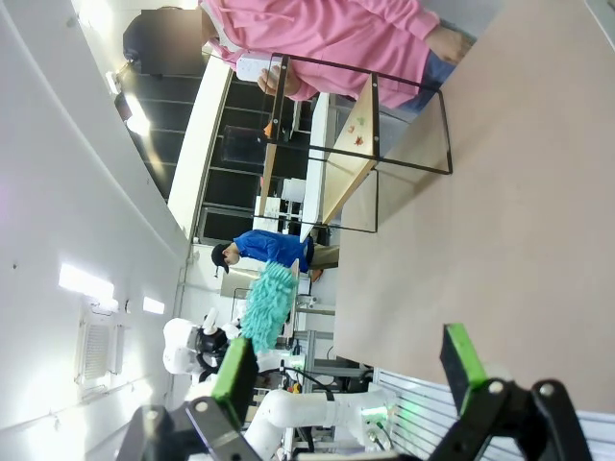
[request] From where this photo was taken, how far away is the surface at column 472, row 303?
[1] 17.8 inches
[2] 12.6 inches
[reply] 1
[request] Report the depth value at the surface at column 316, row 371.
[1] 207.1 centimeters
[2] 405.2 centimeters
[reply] 1
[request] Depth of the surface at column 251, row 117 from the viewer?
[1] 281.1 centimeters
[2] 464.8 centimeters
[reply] 2
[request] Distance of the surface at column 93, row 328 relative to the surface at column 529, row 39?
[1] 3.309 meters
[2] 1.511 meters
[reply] 1
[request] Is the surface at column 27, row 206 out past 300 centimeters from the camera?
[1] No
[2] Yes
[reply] 1
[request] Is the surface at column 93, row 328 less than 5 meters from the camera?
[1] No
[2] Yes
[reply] 2
